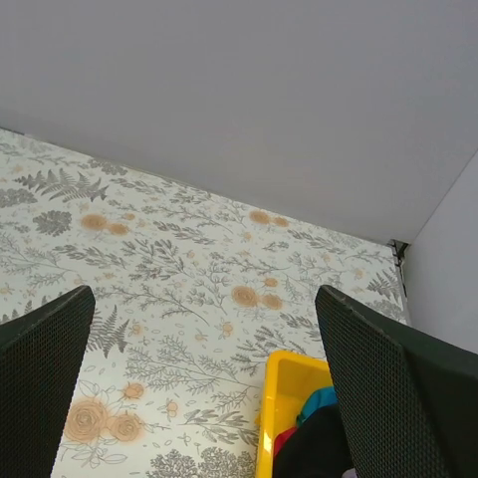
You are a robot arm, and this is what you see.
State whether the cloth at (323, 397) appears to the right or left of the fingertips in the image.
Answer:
right
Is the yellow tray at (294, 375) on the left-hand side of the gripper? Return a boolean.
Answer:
false
